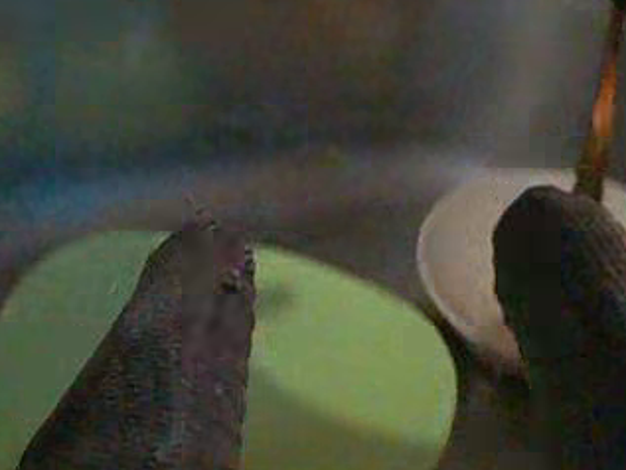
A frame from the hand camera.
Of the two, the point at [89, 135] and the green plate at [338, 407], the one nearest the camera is the green plate at [338, 407].
